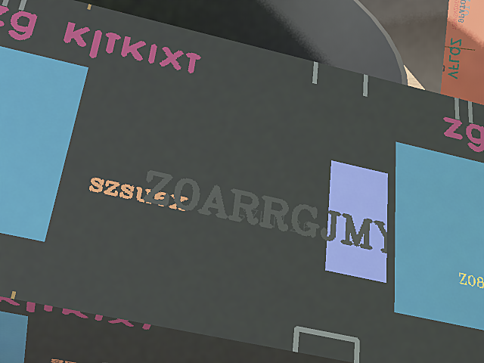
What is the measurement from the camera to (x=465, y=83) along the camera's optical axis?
1.547 ft

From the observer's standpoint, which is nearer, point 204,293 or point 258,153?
point 204,293

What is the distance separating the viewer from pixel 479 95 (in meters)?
0.47

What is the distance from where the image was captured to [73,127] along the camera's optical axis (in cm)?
20.3

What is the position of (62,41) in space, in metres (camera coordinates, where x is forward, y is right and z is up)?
(0.214, -0.048, 0.038)

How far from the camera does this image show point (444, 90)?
1.573ft

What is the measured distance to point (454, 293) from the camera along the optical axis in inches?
8.26

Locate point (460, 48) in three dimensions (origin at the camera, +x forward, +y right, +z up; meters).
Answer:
(0.465, 0.127, 0.078)

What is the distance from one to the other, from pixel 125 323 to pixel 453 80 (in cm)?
34.0

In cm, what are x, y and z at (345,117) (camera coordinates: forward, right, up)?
(22.8, 3.0, 1.8)

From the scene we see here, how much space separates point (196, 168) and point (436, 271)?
0.227ft

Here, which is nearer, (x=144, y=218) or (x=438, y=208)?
(x=144, y=218)

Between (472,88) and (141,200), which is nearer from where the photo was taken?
(141,200)

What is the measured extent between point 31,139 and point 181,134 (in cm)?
3.8

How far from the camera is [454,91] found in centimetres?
47.7

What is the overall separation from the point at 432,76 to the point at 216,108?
658 millimetres

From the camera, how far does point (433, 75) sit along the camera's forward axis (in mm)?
834

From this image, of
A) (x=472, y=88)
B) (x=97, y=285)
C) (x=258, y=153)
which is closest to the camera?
(x=97, y=285)

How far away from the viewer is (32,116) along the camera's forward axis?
20.1 cm

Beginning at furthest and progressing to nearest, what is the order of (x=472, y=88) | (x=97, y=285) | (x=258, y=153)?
(x=472, y=88) → (x=258, y=153) → (x=97, y=285)

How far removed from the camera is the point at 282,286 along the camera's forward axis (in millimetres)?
198

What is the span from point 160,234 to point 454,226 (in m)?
0.08
